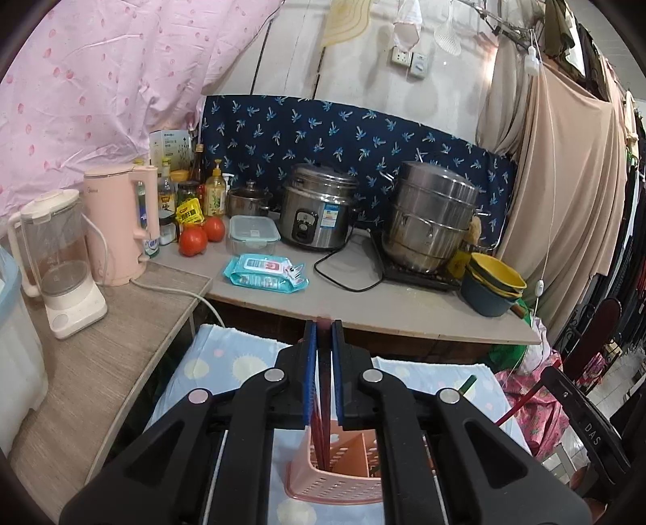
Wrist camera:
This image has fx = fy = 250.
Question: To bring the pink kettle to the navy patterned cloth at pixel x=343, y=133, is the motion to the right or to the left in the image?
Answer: Right.

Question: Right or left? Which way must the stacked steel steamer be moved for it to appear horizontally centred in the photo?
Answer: Left.

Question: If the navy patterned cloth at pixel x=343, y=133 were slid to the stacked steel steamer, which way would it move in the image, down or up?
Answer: Down.

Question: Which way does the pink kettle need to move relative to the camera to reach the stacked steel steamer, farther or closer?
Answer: Farther.

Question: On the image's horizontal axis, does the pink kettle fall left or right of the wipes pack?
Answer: Left.

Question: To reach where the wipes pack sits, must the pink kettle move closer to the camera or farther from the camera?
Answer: Farther.

